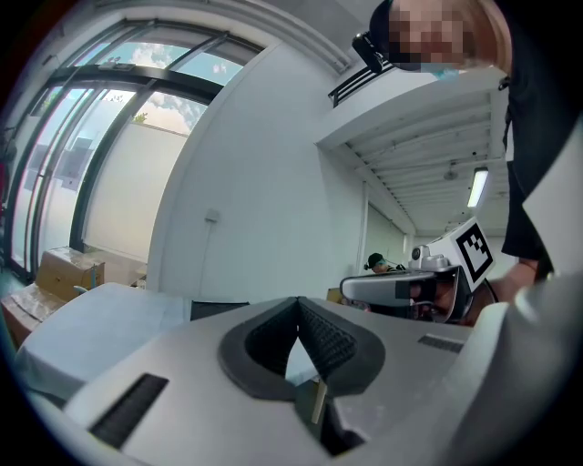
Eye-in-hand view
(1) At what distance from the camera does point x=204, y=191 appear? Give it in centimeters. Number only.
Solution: 89.8
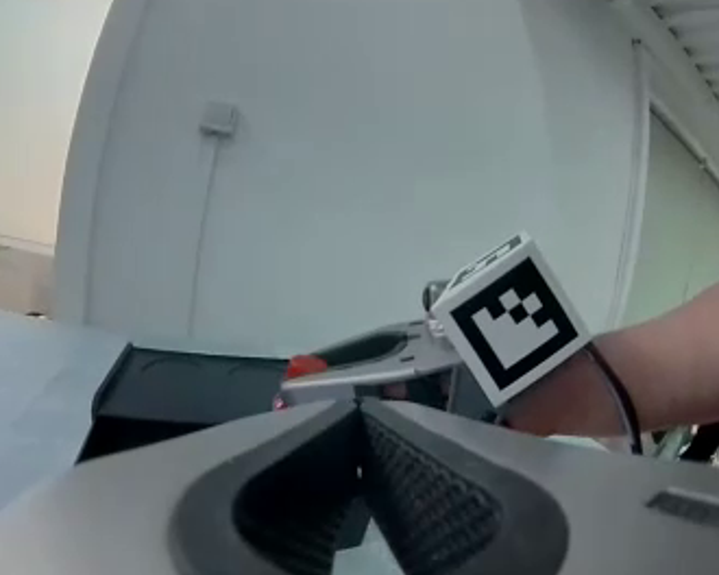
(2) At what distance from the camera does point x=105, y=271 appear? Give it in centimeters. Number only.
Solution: 75.0
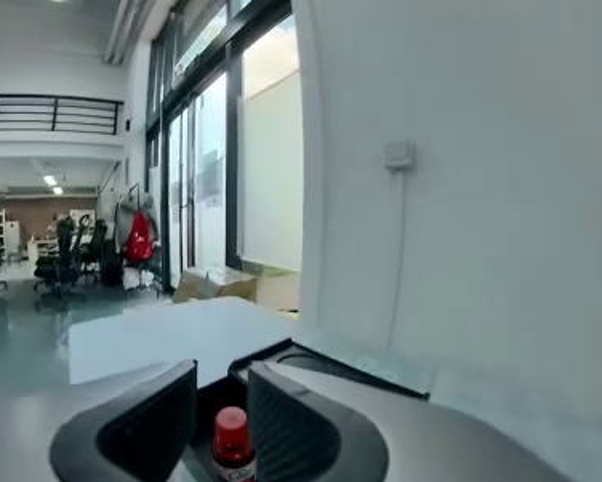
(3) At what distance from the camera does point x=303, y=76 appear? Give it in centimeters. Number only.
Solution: 96.7
